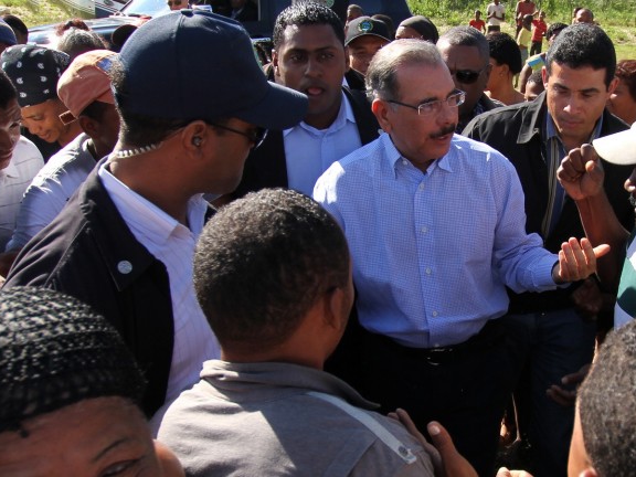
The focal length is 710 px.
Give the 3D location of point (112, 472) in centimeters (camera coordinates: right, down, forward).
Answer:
(-36, 41, 126)

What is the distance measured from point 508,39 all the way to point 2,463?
588 centimetres

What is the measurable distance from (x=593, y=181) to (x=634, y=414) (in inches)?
75.7

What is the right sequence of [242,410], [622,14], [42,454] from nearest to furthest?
[42,454] → [242,410] → [622,14]

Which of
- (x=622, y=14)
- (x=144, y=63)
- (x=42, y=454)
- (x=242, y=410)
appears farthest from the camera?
(x=622, y=14)

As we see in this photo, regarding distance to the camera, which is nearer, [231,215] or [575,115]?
[231,215]

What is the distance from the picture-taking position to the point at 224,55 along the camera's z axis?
84.0 inches

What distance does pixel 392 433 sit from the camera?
5.22ft

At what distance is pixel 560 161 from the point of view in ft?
11.7

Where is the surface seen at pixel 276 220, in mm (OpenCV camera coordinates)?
(-97, -43, 1657)

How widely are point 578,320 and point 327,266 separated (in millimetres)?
2193

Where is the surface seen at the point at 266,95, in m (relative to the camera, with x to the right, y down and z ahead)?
(-0.16, -0.46, 2.26)

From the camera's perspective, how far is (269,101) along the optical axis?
226cm

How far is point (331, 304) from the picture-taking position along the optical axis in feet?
5.62

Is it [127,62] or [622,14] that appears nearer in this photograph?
[127,62]

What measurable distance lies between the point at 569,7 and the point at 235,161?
32.2m

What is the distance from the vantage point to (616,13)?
102 feet

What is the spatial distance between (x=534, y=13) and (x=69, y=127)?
1893 centimetres

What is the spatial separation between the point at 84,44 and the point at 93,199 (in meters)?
3.81

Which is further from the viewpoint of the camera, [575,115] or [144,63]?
[575,115]

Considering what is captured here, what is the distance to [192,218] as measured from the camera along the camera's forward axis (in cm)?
234

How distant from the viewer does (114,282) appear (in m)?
1.96

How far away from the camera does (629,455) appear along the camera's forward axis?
3.94 feet
